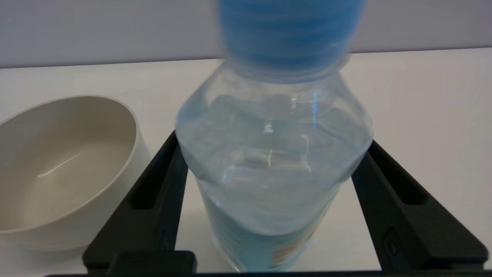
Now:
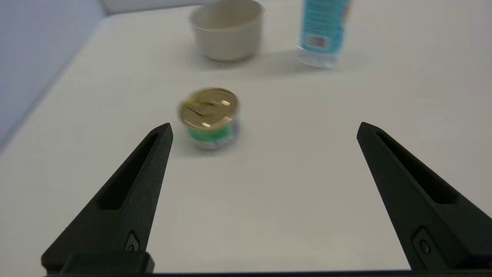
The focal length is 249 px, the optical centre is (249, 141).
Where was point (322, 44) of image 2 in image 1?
[254, 256]
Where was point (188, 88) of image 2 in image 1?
out of view
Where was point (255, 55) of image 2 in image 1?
hidden
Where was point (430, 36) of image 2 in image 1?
[456, 185]
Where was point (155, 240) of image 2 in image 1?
out of view
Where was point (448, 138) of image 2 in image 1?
out of view
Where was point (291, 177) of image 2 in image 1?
out of view
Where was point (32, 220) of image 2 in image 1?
out of view
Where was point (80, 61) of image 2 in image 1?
out of view
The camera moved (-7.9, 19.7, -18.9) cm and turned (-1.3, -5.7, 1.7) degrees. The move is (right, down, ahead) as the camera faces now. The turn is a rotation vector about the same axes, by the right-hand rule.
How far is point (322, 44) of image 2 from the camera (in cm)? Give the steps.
Match in image 1: (254, 256)
Lens distortion: small
Without the rotation = (254, 256) rotated by (1.3, 5.7, -1.7) degrees = (282, 249)
Disparity in y = 249 − 44 = 205 px
Pixels from centre = 249 − 141 = 108 px
Depth = (focal length × move down − pixels from centre × move ahead) ÷ disparity = (249 × 19.7 − 108 × (-18.9)) ÷ 205 = (4905.3 − (-2041.2)) ÷ 205 = 6946.5 ÷ 205 = 33.9 cm
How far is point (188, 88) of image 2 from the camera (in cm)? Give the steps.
Match in image 1: out of view, so can't triangulate
Depth by eye ≈ 36.3 cm
